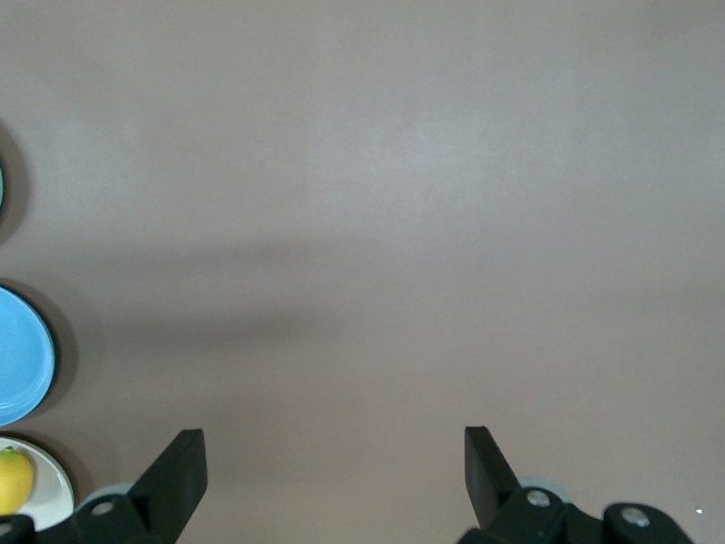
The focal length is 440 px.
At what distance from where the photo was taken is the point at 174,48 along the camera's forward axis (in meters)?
0.53

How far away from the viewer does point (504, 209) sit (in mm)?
570

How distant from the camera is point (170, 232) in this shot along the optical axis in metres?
0.56

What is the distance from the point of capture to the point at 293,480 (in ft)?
2.03

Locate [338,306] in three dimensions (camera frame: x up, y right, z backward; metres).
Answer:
(-0.046, -0.032, -0.584)

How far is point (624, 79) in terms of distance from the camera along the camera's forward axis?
550 millimetres

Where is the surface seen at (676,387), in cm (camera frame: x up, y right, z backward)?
(-16.4, 44.6, -61.5)

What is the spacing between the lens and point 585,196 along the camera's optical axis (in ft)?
1.87

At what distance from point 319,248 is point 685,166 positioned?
1.611 feet

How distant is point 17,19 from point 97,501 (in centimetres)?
64.5

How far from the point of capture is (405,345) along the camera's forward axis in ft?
1.95

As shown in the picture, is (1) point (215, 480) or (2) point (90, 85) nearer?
(2) point (90, 85)

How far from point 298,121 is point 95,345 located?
0.40 metres

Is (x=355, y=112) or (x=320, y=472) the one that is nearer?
(x=355, y=112)

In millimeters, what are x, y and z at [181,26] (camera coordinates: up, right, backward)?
(295, -218, -527)

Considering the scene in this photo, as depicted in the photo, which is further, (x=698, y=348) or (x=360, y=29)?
(x=698, y=348)

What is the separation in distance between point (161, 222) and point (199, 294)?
10.3 centimetres

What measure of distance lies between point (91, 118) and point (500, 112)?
0.51 metres

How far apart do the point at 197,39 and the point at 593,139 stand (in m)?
0.51

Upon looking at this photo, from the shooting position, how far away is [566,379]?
0.61 metres

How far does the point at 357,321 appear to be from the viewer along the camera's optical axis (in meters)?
0.59
